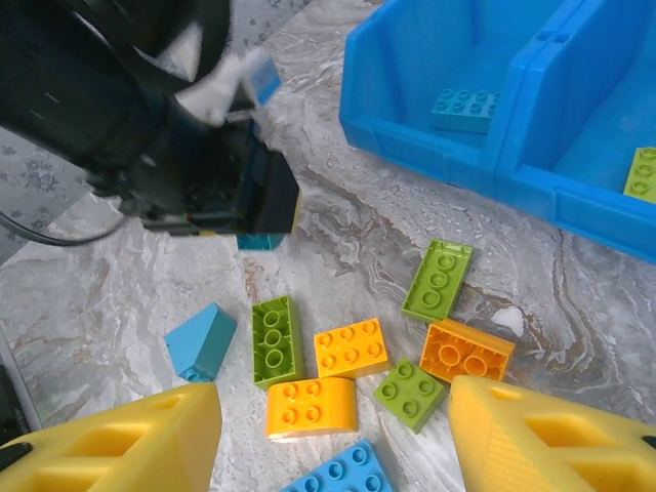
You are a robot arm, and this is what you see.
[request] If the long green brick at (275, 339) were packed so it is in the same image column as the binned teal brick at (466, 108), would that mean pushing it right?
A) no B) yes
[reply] B
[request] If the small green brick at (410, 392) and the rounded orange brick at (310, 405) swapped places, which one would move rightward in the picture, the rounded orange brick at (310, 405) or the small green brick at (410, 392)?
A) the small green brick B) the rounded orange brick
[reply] B
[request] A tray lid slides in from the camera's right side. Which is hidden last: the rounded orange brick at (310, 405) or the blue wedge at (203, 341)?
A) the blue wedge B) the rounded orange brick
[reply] A
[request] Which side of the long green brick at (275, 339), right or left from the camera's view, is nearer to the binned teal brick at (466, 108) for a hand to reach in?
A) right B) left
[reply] A
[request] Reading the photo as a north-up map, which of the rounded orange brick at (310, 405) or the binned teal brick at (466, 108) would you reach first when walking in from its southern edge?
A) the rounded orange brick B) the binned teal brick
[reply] A
